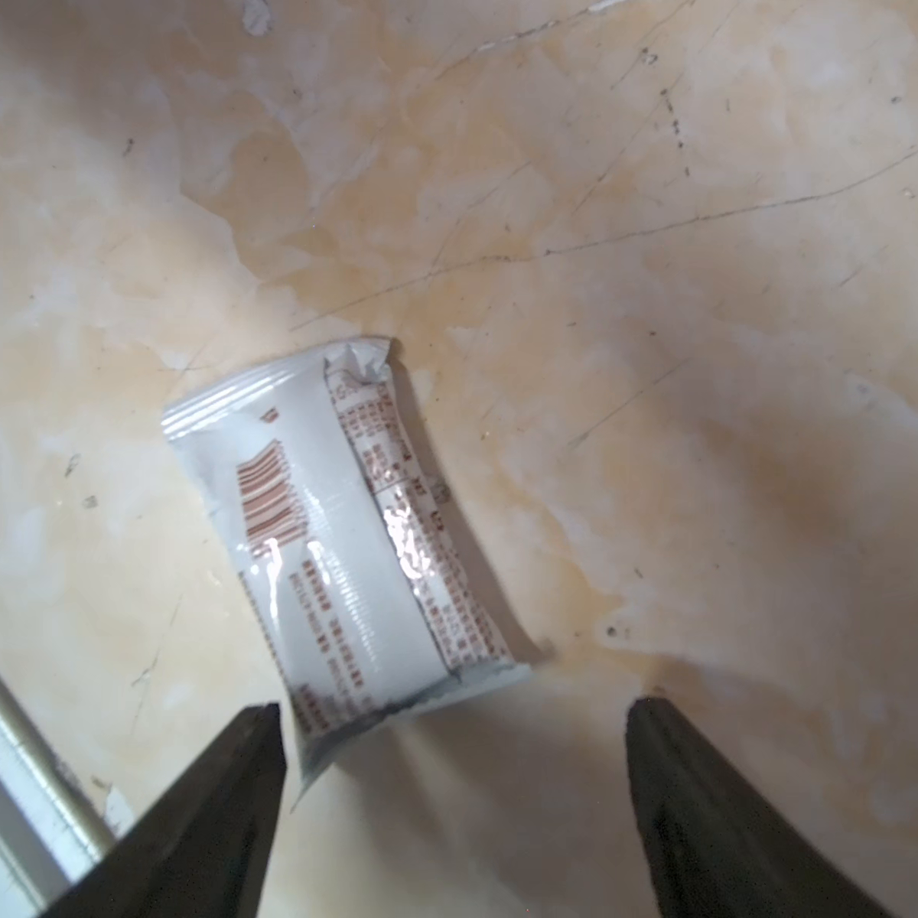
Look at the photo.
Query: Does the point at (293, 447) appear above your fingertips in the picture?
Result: yes
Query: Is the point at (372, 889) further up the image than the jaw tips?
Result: no
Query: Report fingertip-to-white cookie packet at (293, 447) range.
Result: 0.061 m
